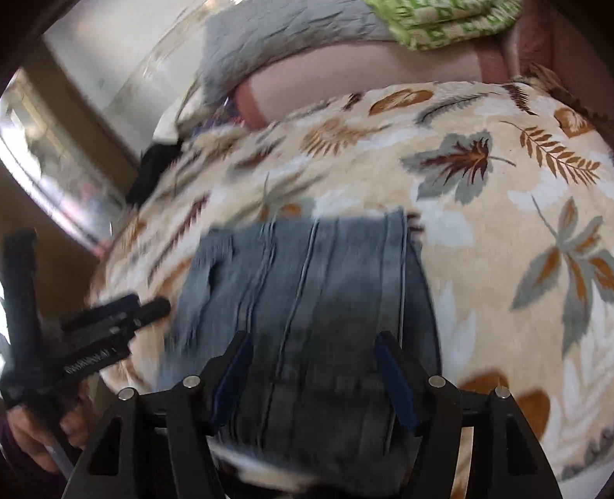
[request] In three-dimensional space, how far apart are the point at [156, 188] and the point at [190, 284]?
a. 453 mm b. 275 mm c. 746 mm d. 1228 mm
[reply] c
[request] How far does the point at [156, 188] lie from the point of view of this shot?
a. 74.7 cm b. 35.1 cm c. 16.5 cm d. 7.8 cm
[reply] a
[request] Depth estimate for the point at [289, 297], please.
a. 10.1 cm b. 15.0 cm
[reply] b
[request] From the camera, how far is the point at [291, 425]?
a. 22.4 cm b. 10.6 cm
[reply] b
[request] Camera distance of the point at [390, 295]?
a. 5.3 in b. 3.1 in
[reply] a
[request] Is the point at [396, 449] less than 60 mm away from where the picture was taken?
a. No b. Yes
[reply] a
